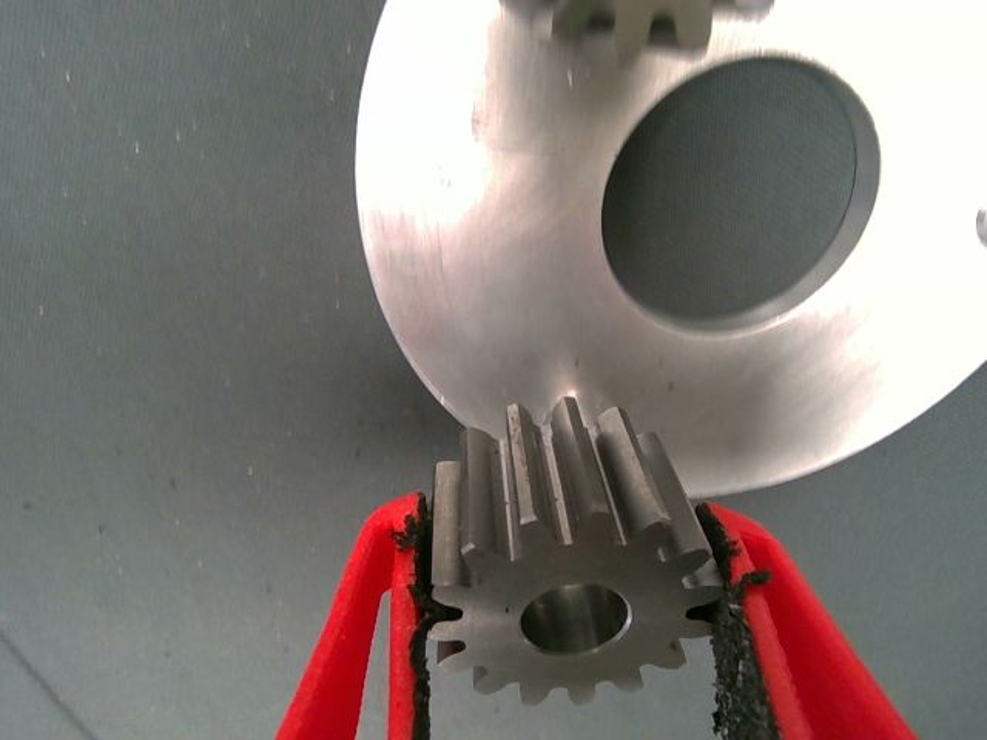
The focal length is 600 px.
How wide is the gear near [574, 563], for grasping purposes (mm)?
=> about 36 millimetres
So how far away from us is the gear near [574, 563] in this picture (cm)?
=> about 7.7 centimetres
